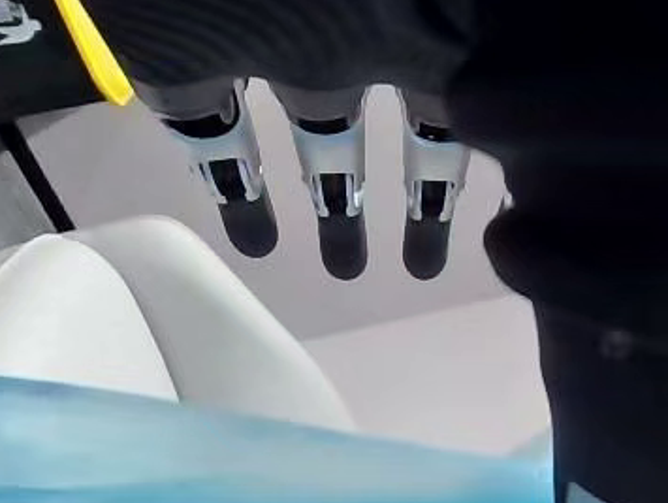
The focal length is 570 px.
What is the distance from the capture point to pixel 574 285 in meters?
0.060

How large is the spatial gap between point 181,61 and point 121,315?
0.840 metres

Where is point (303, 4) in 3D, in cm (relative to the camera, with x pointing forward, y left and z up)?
(8.6, 0.3, 3.2)

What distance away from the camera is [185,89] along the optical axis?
0.380 ft

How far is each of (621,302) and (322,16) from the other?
0.185ft

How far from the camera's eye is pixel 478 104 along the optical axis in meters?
0.065

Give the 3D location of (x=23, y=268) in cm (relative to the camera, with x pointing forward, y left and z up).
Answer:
(84.5, 39.0, -3.0)

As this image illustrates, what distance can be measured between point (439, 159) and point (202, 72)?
6.9 centimetres

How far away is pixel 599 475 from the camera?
70 mm

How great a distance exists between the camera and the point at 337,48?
93 millimetres

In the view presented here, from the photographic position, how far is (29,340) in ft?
2.404

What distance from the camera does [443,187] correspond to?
0.175m

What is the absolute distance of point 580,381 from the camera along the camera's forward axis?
0.215ft

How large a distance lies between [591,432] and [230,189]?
0.416ft

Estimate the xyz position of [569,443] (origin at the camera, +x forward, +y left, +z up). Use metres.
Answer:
(0.074, -0.033, -0.027)

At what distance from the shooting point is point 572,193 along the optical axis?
59mm
